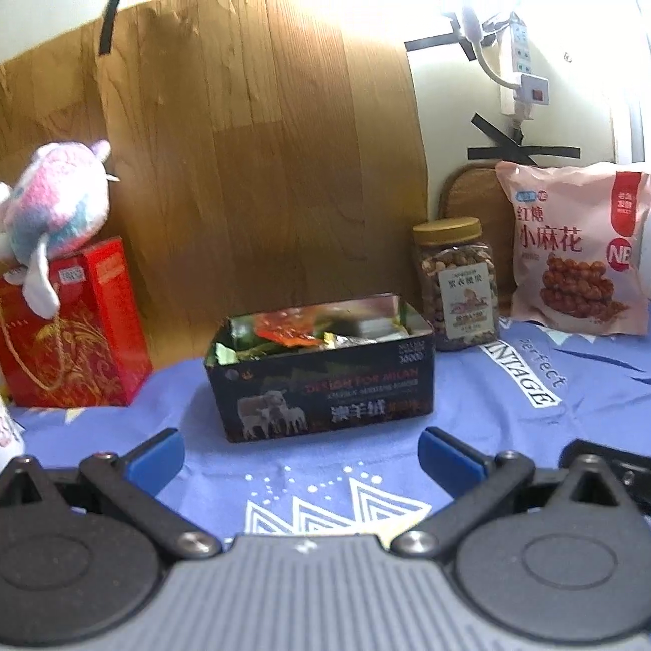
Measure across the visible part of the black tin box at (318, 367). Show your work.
True size ≈ 19.7 cm
Endpoints: (211, 384), (433, 351)
Apparent size = sqrt((433 - 211)^2 + (384 - 351)^2) = 224 px
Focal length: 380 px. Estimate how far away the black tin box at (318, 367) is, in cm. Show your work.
Distance from the camera = focal length * true size / apparent size = 380 * 19.7 / 224 = 33.4 cm
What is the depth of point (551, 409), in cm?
29.6
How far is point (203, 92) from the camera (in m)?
0.376
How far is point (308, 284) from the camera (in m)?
0.508
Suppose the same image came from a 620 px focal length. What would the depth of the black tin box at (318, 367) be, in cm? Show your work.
Distance from the camera = focal length * true size / apparent size = 620 * 19.7 / 224 = 54.5 cm
